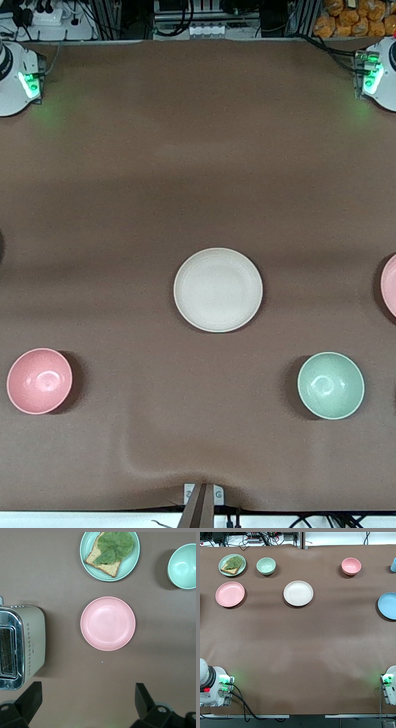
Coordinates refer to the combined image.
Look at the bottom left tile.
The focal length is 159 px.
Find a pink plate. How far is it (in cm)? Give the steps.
Location: (107, 624)
Endpoints: (80, 623), (135, 623)
Size in pixels = 135 − 80 = 55 px
True size ≈ 20.2 cm
Depth = focal length × true size / size in pixels = 159 × 20.2 / 55 = 58.4 cm
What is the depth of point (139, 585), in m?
0.561
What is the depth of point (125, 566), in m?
0.542
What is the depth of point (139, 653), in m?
0.611
